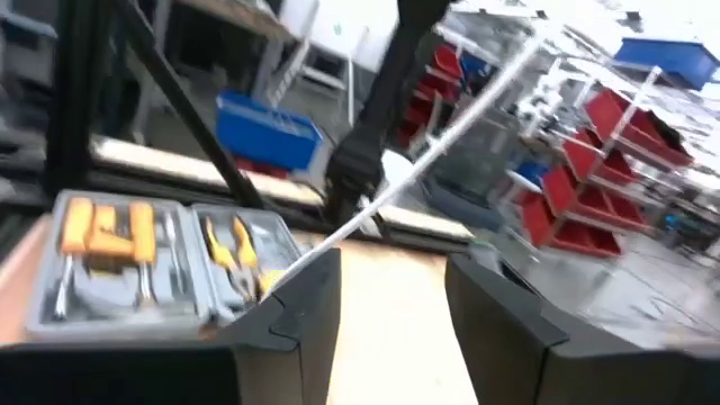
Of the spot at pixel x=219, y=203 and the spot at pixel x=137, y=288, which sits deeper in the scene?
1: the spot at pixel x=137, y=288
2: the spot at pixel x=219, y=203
2
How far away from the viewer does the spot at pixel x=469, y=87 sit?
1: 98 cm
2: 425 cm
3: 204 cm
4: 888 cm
2
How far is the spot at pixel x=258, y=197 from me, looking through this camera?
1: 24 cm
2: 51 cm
2
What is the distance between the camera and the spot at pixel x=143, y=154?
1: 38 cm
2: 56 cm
2
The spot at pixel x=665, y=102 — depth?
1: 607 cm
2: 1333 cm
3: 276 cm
3
